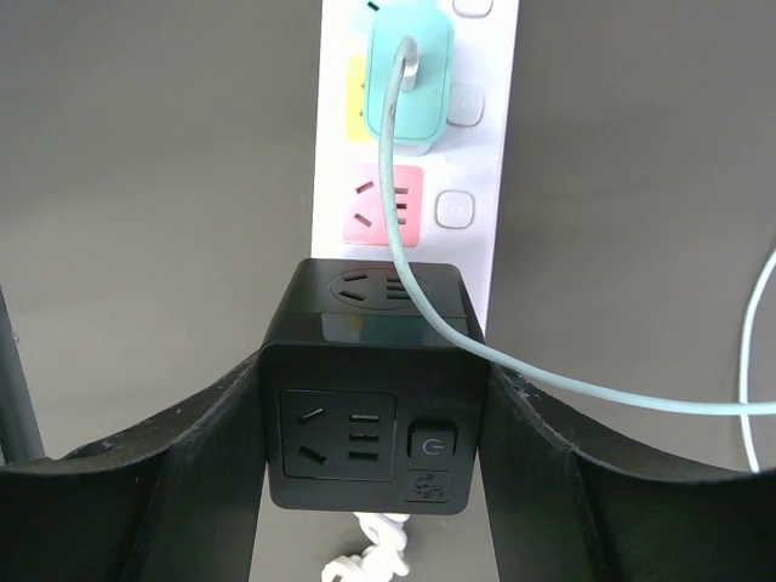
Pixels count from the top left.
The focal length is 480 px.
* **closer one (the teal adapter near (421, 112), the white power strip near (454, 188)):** the teal adapter
